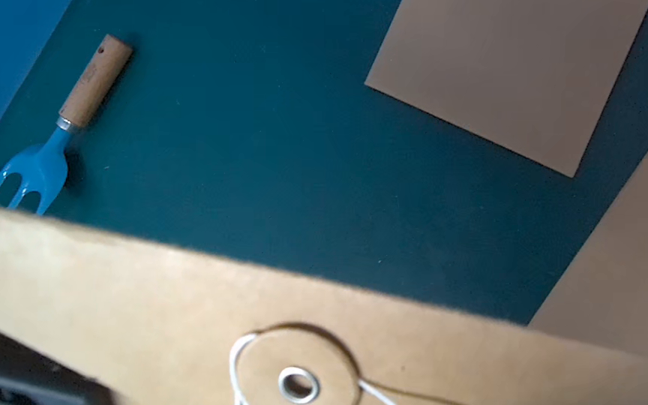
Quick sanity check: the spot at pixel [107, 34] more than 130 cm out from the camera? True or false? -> false
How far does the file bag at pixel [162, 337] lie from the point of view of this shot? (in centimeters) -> I'd estimate 11.2 cm.
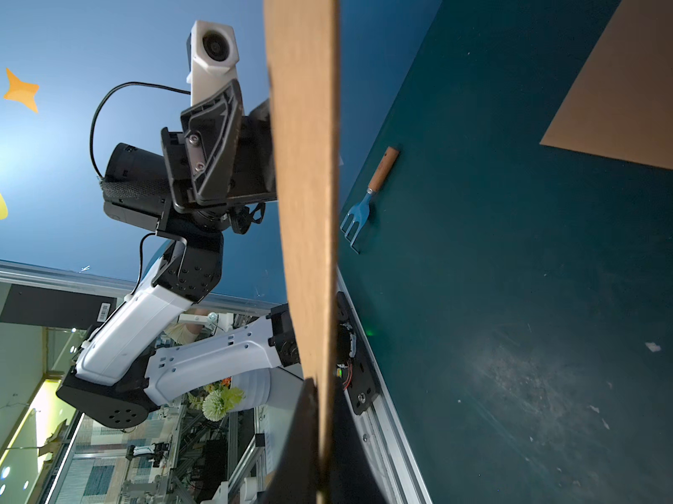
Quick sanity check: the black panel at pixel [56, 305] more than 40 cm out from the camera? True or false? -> true
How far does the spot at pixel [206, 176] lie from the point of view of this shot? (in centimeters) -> I'd estimate 19.1 cm.
